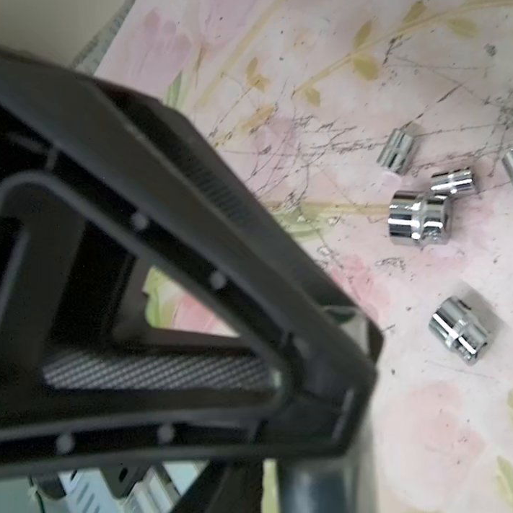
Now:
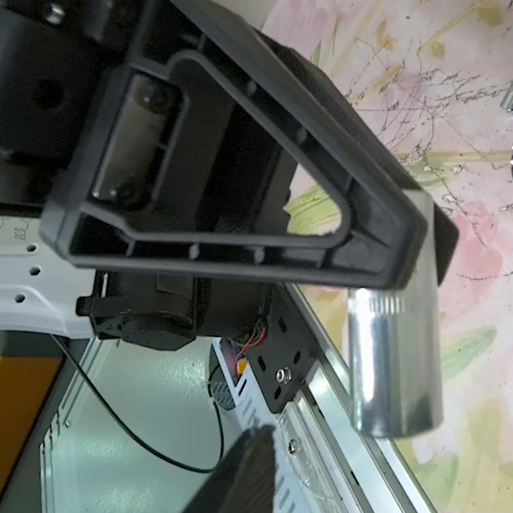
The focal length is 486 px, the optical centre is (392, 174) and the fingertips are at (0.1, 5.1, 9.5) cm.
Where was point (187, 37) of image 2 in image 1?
[21, 141]
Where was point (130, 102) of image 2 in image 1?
out of view
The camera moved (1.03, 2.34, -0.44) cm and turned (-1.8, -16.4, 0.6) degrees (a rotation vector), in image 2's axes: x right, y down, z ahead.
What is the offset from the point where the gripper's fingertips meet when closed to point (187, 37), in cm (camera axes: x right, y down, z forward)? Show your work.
Match in image 1: (21, 141)
Lens distortion: small
With the camera's turn undone = (21, 141) rotated by (1.8, 16.4, -0.6) degrees = (205, 134)
Shift in y = 134 − 37 = 97 px
Pixels from centre = 134 − 174 = -40 px
Depth = (focal length × move down − pixels from centre × move ahead) ÷ shift = (486 × 2.34 − (-40) × (-0.44)) ÷ 97 = (1137.24 − 17.6) ÷ 97 = 1119.64 ÷ 97 = 11.5 cm
Right of the camera ≈ -4.9 cm
Down from the camera ≈ -3.0 cm
From the fingertips = (right, down, depth) − fingertips = (-4.9, -3.0, 11.5) − (0.1, 5.1, 9.5) = (-5.0, -8.1, 2.0) cm
Is that point where the fingertips would close? no
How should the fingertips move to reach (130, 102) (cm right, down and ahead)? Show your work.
Match in image 1: out of view, so can't triangulate
Estimated depth ≈ 11.3 cm
Right of the camera ≈ -6.1 cm
Down from the camera ≈ -1.5 cm
From the fingertips = (right, down, depth) − fingertips = (-6.1, -1.5, 11.3) − (0.1, 5.1, 9.5) = (-6.2, -6.6, 1.8) cm
Is that point where the fingertips would close? no
